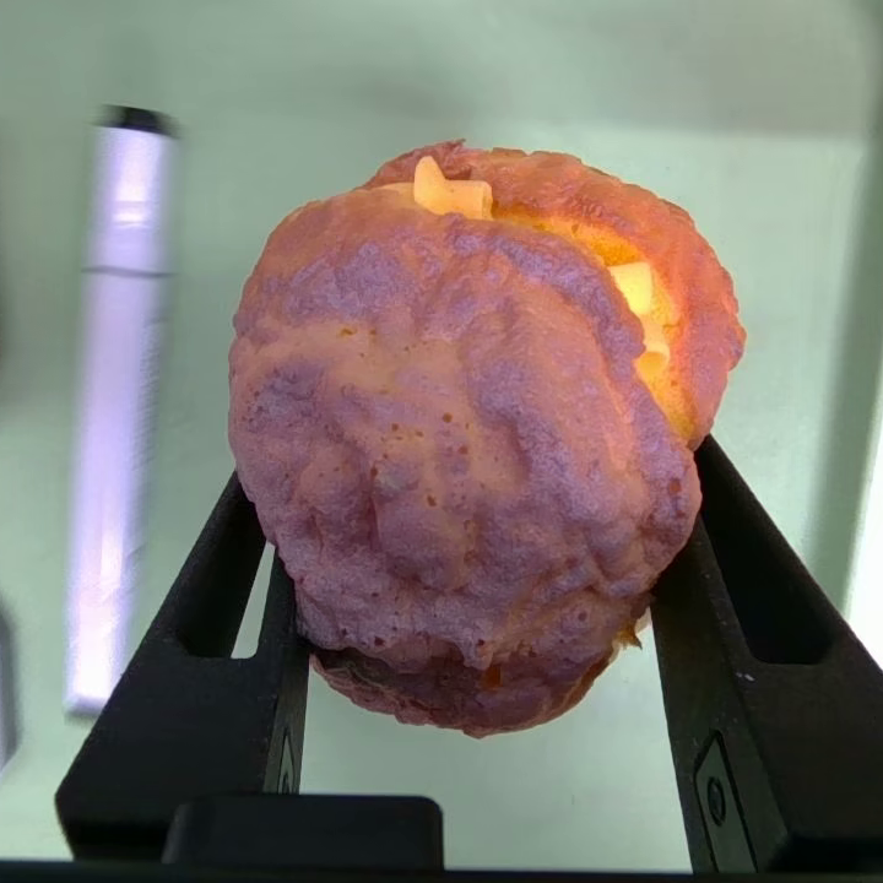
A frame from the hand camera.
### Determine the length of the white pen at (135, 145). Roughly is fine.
Approx. 15 cm

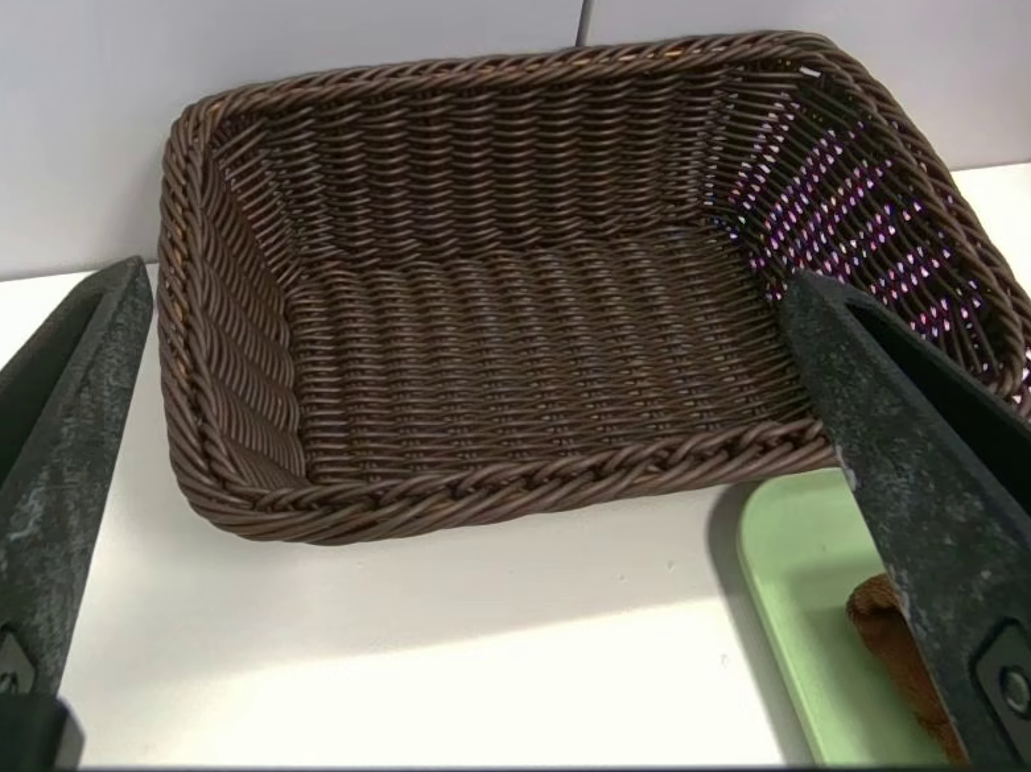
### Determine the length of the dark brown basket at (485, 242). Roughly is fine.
Approx. 29 cm

